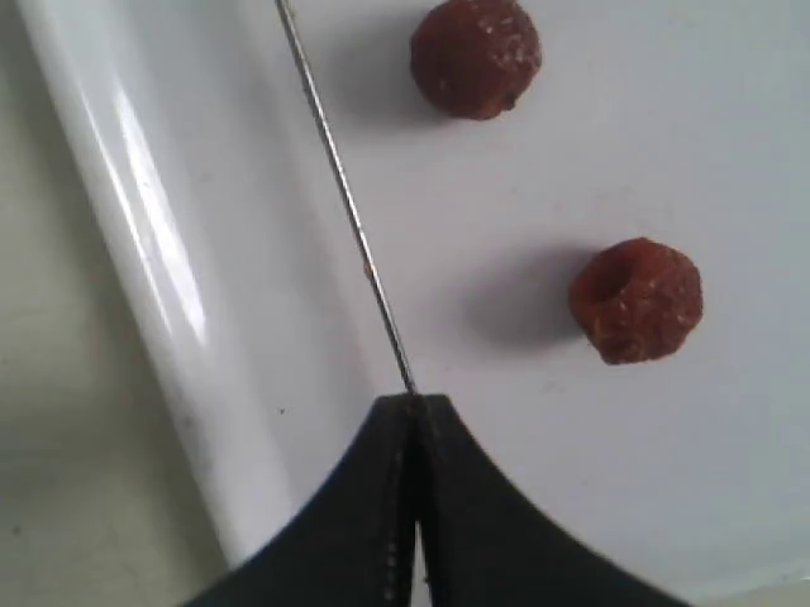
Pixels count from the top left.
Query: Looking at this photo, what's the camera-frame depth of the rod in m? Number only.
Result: 0.143
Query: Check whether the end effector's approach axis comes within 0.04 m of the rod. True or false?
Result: false
